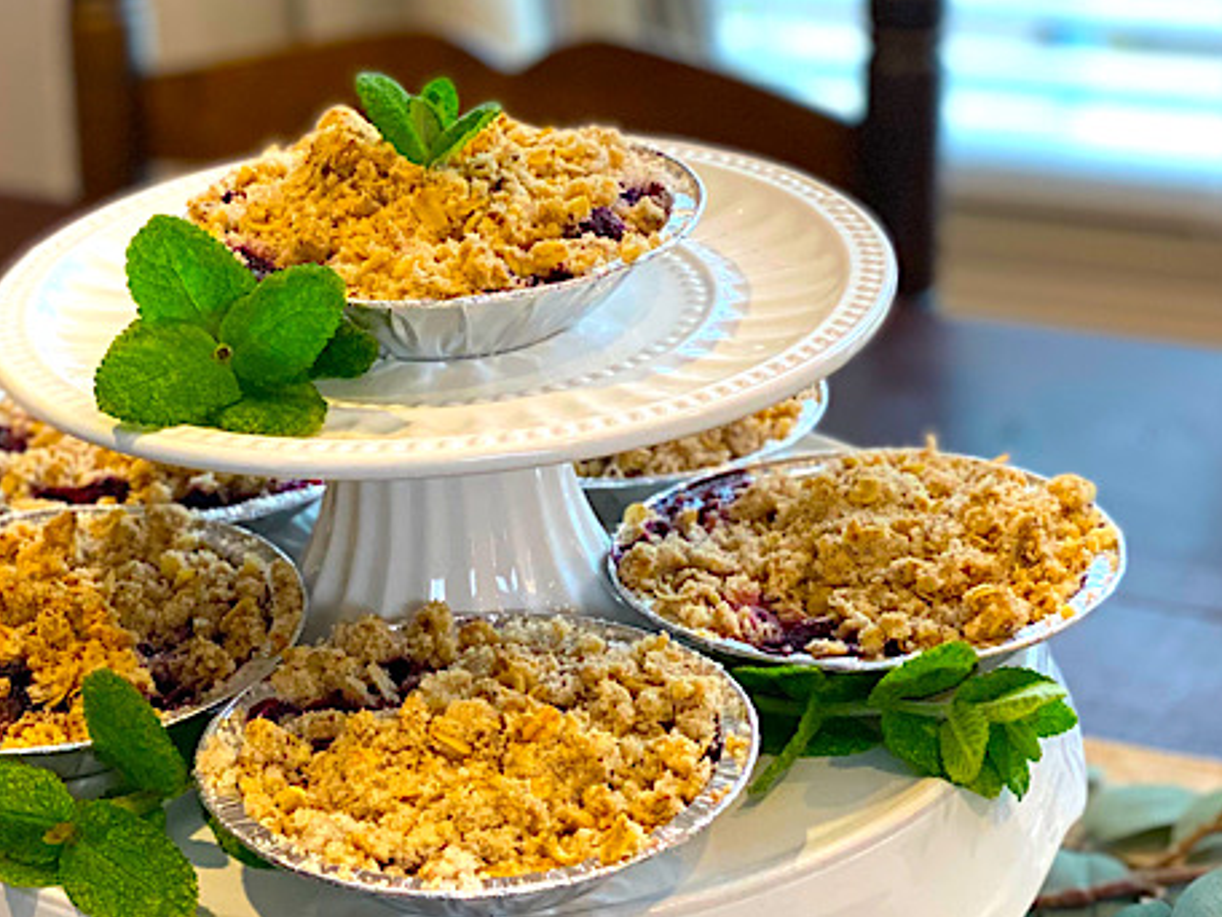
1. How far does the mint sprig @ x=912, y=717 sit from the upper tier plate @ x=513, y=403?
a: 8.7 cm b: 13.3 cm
b
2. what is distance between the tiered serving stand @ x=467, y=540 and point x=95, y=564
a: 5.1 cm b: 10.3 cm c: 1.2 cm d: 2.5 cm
b
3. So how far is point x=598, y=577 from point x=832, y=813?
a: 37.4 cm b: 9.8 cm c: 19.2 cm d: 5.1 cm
b
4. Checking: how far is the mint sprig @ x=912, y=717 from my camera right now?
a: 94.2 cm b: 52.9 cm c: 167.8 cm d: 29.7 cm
a
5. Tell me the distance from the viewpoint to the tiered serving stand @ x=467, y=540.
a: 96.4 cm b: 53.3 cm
a
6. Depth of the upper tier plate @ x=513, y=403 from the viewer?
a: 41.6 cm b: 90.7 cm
b
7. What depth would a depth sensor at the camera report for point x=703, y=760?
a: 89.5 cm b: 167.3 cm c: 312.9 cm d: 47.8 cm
a
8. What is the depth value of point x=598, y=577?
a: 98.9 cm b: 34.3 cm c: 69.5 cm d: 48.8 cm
a
